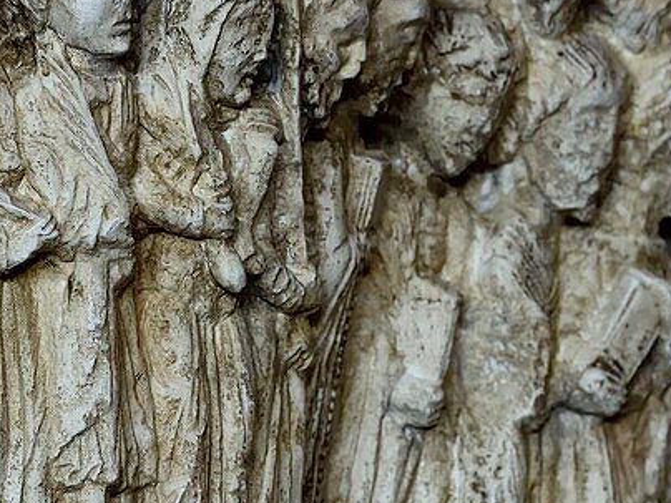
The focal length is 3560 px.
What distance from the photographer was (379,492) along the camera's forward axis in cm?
384

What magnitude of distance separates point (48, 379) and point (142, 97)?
0.30m

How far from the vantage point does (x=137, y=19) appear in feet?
11.6

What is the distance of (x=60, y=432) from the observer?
3.46 m

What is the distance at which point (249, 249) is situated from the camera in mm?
3561

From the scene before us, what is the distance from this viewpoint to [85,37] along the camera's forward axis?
11.4 ft

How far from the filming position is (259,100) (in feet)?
11.8

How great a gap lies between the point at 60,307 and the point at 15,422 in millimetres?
120

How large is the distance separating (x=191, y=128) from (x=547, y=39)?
55cm

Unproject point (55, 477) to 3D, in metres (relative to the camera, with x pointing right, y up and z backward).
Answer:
(-0.27, -0.22, -3.46)

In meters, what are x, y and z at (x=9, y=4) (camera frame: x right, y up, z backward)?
(-0.32, 0.24, -3.48)

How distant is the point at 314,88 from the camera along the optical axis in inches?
144

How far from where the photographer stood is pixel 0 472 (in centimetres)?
344

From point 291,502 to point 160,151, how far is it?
40 centimetres

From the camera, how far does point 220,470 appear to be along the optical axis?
3.56m

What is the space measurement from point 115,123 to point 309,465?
46cm

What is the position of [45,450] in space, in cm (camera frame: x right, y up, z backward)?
(-28, -19, -346)

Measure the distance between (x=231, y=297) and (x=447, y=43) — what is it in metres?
0.45
